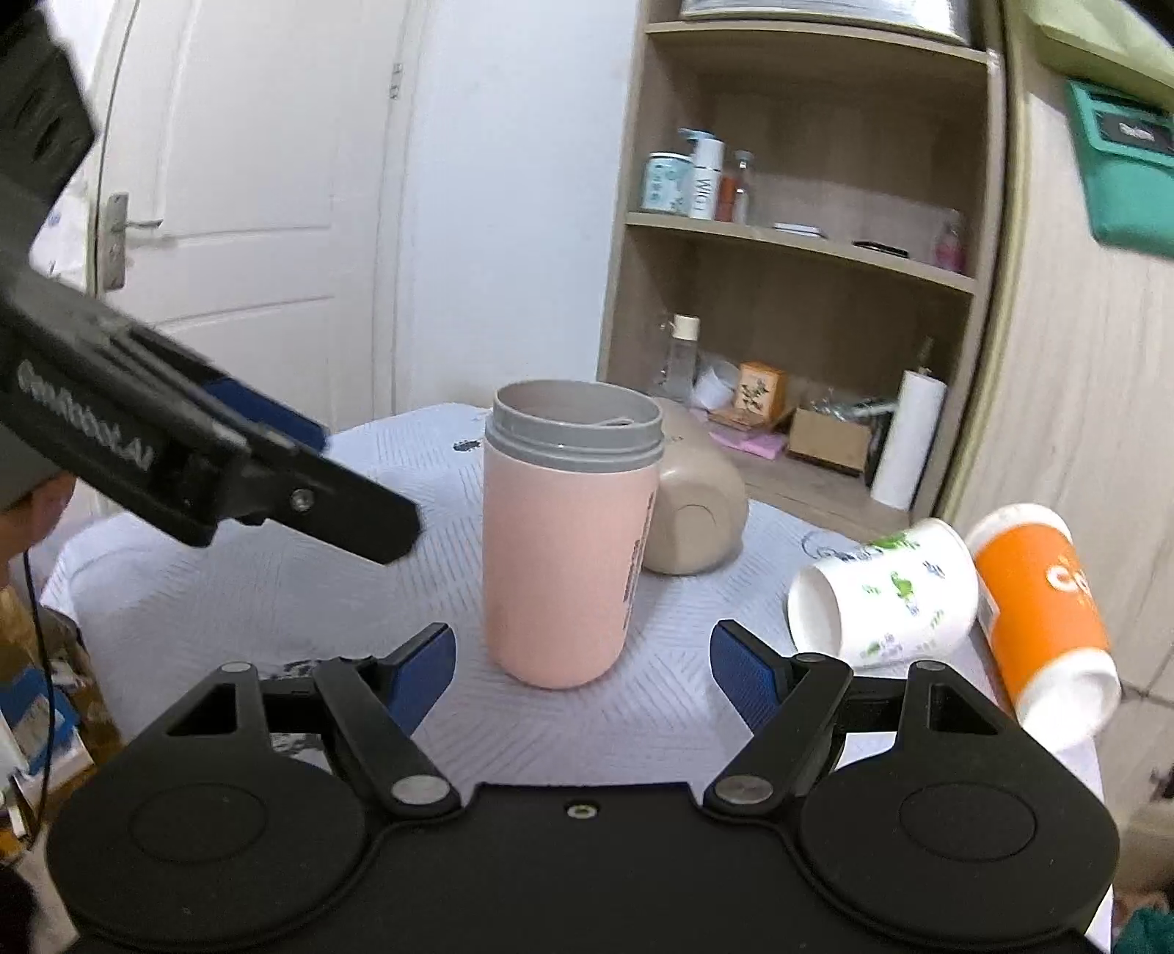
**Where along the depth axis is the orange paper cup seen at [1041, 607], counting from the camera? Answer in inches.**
about 8.0 in

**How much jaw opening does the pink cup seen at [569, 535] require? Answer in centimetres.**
about 5.7 cm

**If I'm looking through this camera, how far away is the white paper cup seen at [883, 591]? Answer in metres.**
about 0.215 m

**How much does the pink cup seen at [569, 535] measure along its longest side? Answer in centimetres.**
about 12.2 cm

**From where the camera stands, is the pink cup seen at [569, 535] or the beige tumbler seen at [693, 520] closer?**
the pink cup

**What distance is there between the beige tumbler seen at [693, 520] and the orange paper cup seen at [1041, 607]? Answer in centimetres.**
about 19.9 cm

